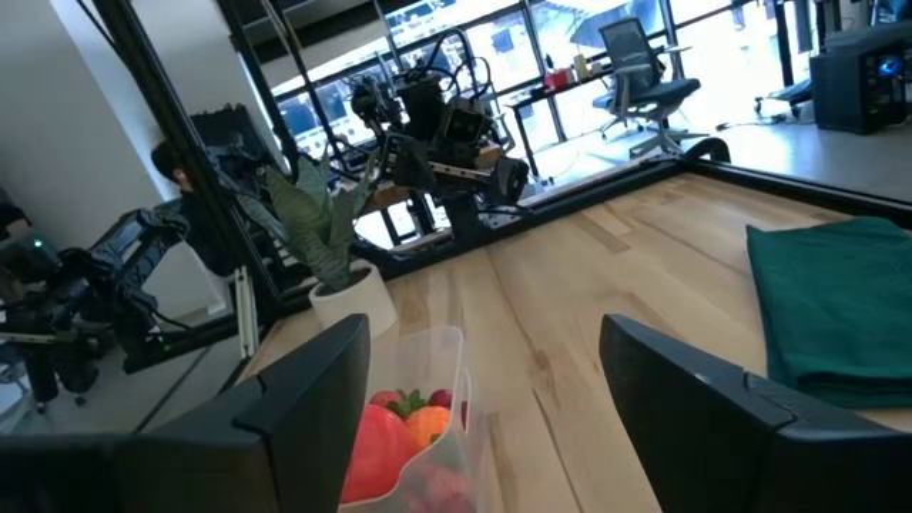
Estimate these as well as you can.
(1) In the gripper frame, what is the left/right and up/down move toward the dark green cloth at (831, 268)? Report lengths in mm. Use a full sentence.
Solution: To line the gripper up with the dark green cloth at (831, 268) in its own frame, it should move 299 millimeters to the right and 87 millimeters down.
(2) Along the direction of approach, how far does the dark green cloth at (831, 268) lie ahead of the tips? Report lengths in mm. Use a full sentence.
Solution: Measured along the approach axis, the fingertips are short of the dark green cloth by 256 millimeters.
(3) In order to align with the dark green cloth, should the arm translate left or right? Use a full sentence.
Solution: Relative to the end effector, the dark green cloth falls on the right.
